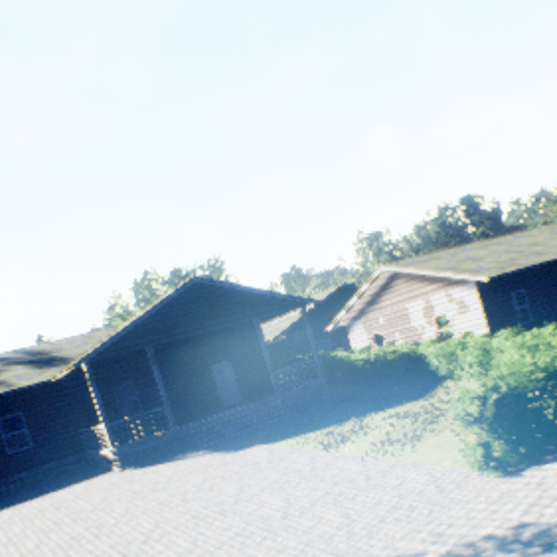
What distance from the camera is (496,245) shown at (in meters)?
34.4

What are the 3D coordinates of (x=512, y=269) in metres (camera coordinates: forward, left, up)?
(27.73, -10.28, 0.20)

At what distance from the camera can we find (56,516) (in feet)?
62.5

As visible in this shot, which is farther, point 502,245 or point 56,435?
point 502,245

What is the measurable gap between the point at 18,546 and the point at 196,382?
581 inches

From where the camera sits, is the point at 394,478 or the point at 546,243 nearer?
the point at 394,478

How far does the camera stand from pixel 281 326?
41.5m

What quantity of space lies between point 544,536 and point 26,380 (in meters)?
23.2

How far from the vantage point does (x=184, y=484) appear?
62.2 ft

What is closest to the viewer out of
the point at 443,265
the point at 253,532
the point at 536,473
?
the point at 536,473

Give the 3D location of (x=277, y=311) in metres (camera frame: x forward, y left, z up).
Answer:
(28.42, 0.01, -1.66)

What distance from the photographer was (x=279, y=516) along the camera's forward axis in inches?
540

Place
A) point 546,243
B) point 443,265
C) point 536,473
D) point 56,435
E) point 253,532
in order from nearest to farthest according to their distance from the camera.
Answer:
point 536,473
point 253,532
point 56,435
point 443,265
point 546,243

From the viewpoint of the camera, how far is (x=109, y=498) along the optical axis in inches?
772

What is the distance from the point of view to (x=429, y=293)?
100 feet

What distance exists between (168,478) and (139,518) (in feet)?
12.6

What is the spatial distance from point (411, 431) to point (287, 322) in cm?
2397

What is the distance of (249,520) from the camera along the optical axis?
1397cm

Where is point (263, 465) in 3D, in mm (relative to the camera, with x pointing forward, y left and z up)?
(18922, 458, -5859)

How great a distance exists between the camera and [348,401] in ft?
88.5

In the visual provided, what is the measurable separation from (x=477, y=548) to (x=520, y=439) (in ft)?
13.9

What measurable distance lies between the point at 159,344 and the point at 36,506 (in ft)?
25.2

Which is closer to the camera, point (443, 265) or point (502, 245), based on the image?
point (443, 265)
